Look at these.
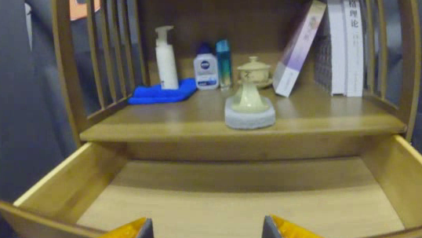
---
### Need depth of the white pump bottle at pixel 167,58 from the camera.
60.6 centimeters.

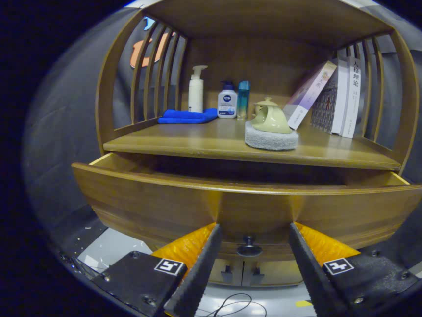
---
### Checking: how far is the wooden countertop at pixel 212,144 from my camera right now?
21.8 centimeters.

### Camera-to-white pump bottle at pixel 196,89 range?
43.1 centimeters.

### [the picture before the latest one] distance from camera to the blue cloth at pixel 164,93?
56.6 centimeters.

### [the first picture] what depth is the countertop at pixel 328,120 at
35.9 centimeters.

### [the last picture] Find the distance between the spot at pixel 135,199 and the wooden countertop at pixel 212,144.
13.1 centimeters.

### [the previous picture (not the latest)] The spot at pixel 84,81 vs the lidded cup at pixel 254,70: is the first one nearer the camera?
No.

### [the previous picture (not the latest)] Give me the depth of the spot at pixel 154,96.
56.6 centimeters.

